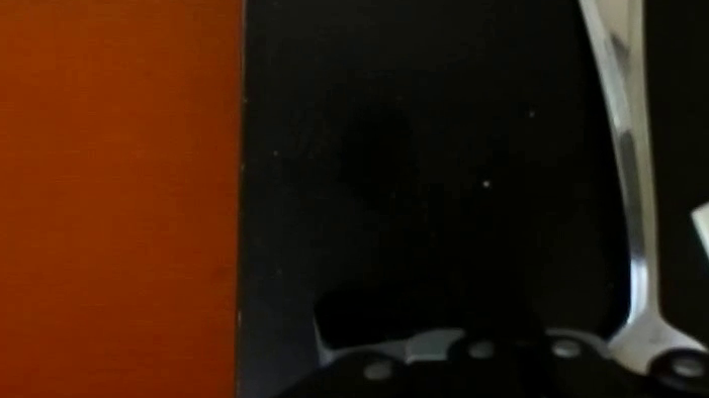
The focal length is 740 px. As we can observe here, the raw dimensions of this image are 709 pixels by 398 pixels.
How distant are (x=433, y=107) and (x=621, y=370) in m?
0.087

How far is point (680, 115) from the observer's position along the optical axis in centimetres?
18.8

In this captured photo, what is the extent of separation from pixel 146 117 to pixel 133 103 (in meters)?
0.015

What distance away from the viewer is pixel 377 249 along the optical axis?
0.628ft

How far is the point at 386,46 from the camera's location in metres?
0.186

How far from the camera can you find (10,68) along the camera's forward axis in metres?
0.589

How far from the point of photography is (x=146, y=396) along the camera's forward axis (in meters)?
0.622

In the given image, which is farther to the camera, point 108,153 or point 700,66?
point 108,153

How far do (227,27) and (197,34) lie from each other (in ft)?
0.078

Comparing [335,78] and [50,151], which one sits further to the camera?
[50,151]

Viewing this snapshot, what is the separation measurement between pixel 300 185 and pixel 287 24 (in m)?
0.040

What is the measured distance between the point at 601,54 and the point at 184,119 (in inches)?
18.07

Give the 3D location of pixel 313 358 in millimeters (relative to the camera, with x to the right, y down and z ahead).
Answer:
(-11, 42, 194)

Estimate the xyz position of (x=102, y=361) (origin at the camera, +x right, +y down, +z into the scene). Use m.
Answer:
(-0.212, 0.137, 0.618)

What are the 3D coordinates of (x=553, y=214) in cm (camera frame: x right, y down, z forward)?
(5.1, 0.4, 19.1)

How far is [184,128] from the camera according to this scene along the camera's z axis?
598 mm

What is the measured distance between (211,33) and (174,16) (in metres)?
0.032

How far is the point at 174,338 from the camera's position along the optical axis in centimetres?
61.7

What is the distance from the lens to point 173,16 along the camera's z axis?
1.930 feet

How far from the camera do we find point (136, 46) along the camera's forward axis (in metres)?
0.590
